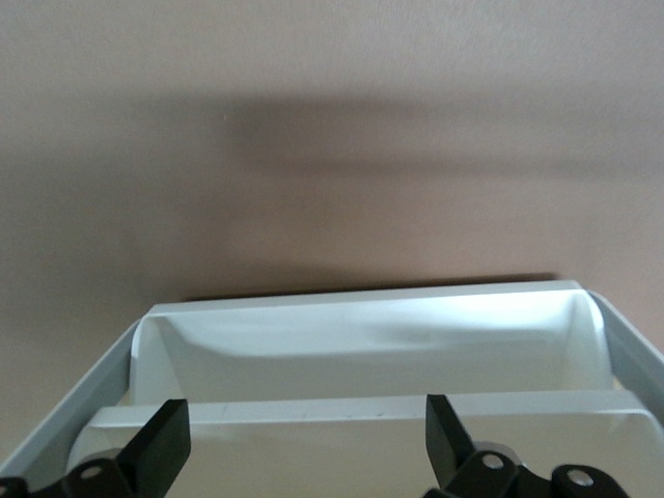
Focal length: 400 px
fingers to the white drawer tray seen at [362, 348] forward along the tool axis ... 8 cm
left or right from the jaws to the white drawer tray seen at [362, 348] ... right
